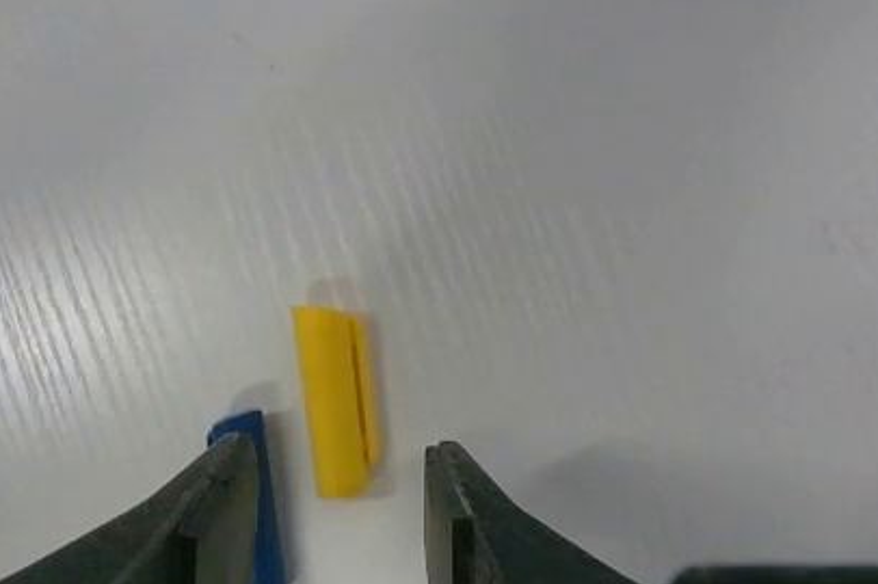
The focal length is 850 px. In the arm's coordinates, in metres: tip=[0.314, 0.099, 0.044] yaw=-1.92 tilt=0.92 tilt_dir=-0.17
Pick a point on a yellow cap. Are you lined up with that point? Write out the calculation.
Yellow cap: pixel (336, 396)
Going straight down, the gripper lands at: (397, 434)
Error right in the image ≈ -0.012 m
Error up in the image ≈ 0.009 m
Image right, in the arm's axes = (cos(yaw), sin(yaw)) = (cos(-1.92), sin(-1.92)) = (-0.342, -0.940)
Image up, in the arm's axes = (-sin(yaw), cos(yaw)) = (0.940, -0.342)
Move = error right * image right + error up * image up = -0.012 * (-0.342, -0.940) + 0.009 * (0.940, -0.342) = (0.013, 0.008) m
New position = tip + move = (0.314, 0.099) + (0.013, 0.008) = (0.327, 0.107) m
Distance to move = sqrt(0.013^2 + 0.008^2) = 0.015 m
Lined up (within 0.02 m)? 0.015 < 0.02, so yes
